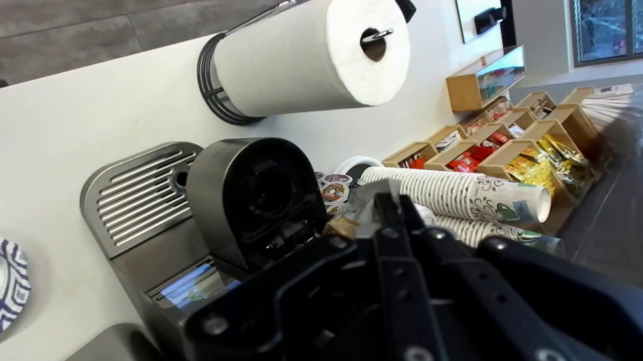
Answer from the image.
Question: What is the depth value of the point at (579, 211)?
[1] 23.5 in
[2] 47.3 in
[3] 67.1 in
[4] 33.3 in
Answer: 4

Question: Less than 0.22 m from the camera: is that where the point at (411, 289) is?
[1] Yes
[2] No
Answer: 1

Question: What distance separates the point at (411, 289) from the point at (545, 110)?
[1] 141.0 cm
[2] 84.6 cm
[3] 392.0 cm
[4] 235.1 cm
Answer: 1

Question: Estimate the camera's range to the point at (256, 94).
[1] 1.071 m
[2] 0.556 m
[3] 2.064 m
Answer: 2

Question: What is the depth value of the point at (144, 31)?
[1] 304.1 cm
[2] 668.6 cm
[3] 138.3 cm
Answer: 3

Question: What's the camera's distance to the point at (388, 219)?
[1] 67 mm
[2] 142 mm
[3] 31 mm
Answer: 2

